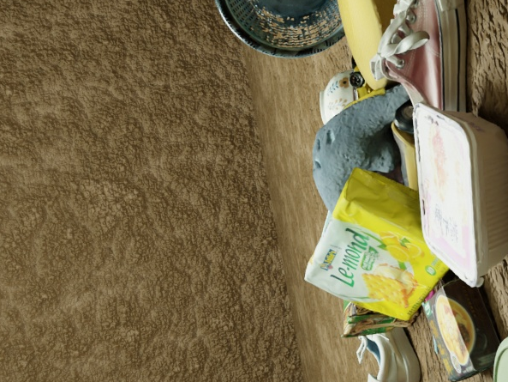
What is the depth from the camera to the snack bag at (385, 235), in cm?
99.5
